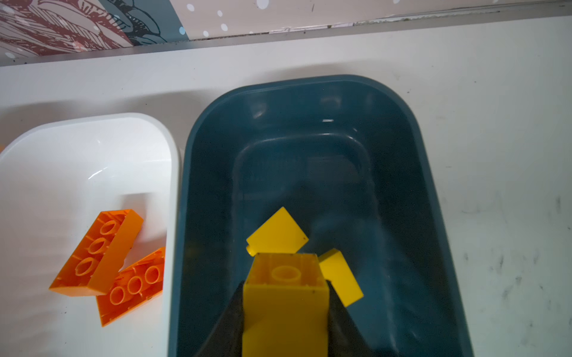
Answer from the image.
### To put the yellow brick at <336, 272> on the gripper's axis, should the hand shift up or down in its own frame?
down

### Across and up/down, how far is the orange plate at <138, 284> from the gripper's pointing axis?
left: 123 mm, then down: 66 mm

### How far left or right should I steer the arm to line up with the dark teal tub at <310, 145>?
right: 28 mm

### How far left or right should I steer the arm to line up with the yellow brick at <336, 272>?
right: 39 mm

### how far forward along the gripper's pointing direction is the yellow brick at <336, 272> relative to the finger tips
39 mm

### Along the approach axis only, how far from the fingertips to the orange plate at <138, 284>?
52 mm

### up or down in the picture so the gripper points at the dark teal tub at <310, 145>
up

